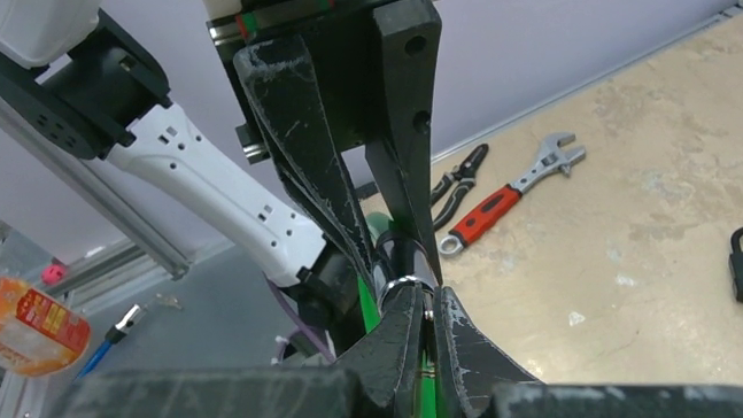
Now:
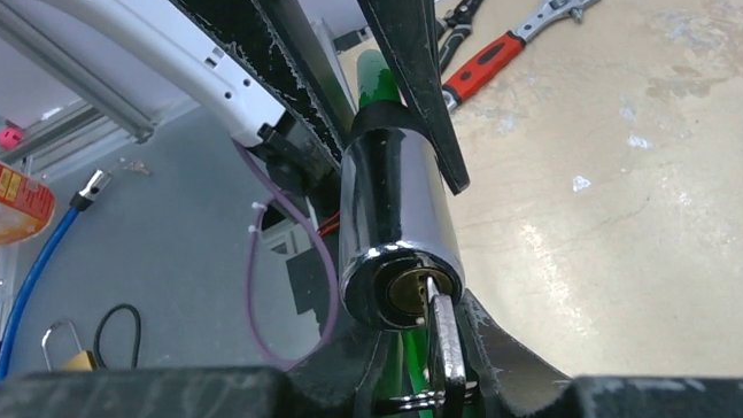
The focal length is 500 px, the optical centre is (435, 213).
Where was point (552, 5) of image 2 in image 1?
[544, 162]
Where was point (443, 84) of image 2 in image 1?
[451, 228]
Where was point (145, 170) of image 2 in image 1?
[178, 305]
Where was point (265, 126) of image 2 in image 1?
[303, 269]
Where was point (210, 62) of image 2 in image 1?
[261, 217]
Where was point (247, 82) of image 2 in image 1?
[290, 232]
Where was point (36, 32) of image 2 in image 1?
[105, 187]
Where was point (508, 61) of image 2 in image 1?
[507, 209]
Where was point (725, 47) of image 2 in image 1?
[693, 198]
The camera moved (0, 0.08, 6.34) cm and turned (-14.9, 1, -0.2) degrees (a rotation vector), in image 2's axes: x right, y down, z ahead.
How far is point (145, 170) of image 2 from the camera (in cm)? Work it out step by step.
Same point in image 1: (178, 305)
Lens distortion: small
Without the rotation = (178, 305) rotated by (14.9, -1, 0.2) degrees = (170, 173)
Shift in x = 170 − 145 = 25 px
Pixels from centre = 170 − 435 = -265 px
Depth = (focal length × move right − pixels from centre × move ahead) / shift = (500 × 0 − (-265) × 6.34) / 25 = (0 − (-1680.1)) / 25 = 1680.1 / 25 = 67.2 cm
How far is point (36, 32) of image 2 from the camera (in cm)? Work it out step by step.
Same point in image 1: (105, 187)
Lens distortion: small
Without the rotation = (105, 187) rotated by (14.9, -1, 0.2) degrees = (76, 49)
Shift in x = 76 − 36 = 40 px
Pixels from centre = 76 − 435 = -359 px
Depth = (focal length × move right − pixels from centre × move ahead) / shift = (500 × 0 − (-359) × 6.34) / 40 = (0 − (-2276.06)) / 40 = 2276.06 / 40 = 56.9 cm
